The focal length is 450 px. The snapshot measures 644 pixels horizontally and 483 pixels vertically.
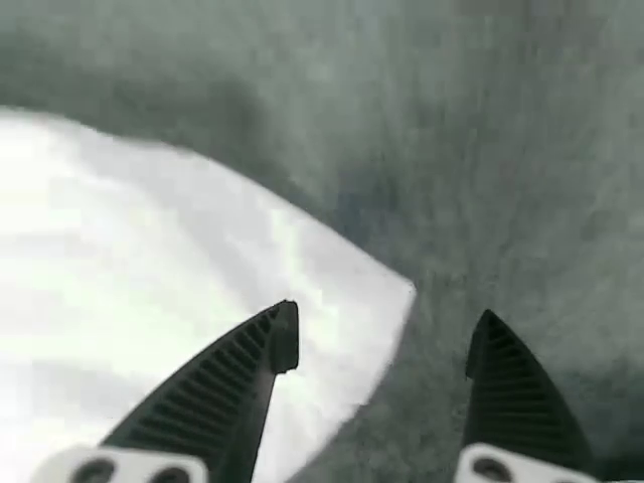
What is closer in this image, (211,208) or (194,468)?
(194,468)

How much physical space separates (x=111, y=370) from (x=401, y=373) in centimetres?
10.5

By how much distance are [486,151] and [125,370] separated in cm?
14.7

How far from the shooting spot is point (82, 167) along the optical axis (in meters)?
0.147

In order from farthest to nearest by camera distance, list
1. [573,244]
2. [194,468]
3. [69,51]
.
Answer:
1. [573,244]
2. [69,51]
3. [194,468]

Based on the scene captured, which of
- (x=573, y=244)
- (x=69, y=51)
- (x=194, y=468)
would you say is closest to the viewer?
(x=194, y=468)

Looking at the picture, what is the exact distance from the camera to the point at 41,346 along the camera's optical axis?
0.522ft

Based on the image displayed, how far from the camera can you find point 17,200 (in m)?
0.148

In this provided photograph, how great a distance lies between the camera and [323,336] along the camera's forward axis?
0.537 ft

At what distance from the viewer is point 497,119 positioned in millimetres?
150

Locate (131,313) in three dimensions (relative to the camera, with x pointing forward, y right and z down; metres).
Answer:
(0.158, -0.070, 0.025)

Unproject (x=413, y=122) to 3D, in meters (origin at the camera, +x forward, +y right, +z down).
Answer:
(0.148, 0.027, -0.039)

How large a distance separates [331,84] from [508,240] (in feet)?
0.266

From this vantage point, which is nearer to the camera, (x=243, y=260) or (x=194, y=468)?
(x=194, y=468)

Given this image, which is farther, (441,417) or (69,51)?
(441,417)

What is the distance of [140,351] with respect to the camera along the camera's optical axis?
16.1cm

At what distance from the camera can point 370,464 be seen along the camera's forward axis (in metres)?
0.175

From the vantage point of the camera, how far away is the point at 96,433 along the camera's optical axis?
0.166 m

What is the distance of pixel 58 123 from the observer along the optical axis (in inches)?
5.66

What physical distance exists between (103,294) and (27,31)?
0.085 meters

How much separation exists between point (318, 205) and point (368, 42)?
0.176 feet

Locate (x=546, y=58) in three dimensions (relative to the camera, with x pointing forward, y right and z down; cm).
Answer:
(14.6, 6.9, -5.9)

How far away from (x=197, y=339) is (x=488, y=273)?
106mm
